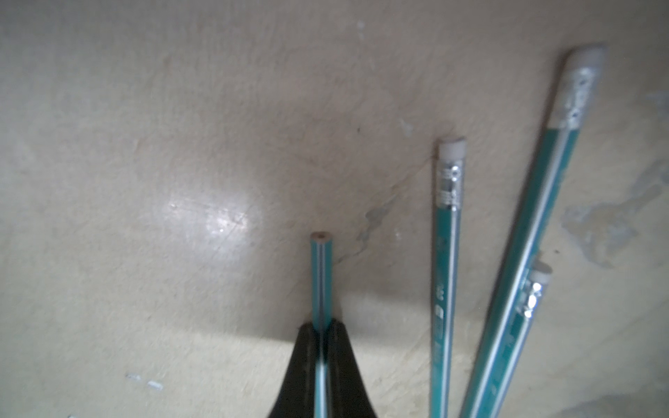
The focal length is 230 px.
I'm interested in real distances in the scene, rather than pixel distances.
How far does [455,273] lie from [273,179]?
6.4 centimetres

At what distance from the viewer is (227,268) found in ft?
0.248

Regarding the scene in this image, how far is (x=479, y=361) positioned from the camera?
0.091 meters

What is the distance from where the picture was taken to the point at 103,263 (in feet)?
0.246

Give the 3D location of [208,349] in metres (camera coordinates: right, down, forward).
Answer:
(-0.045, 0.051, 0.089)

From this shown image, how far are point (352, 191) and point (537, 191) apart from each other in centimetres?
5.3

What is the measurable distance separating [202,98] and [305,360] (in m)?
0.077

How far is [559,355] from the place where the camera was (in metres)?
0.091

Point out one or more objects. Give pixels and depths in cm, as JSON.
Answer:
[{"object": "teal pencil", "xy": [321, 275], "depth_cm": 7.5}]

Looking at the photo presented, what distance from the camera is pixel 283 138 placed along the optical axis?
0.062m

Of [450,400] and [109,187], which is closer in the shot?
[109,187]

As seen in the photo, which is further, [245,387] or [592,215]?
[245,387]

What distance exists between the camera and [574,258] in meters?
0.075

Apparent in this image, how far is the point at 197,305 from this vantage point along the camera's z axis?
8.1 centimetres

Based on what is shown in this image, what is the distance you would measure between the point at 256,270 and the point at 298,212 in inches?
0.92

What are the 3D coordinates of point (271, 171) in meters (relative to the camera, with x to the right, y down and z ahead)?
(-0.015, -0.008, 0.065)

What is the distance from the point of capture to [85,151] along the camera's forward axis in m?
0.062
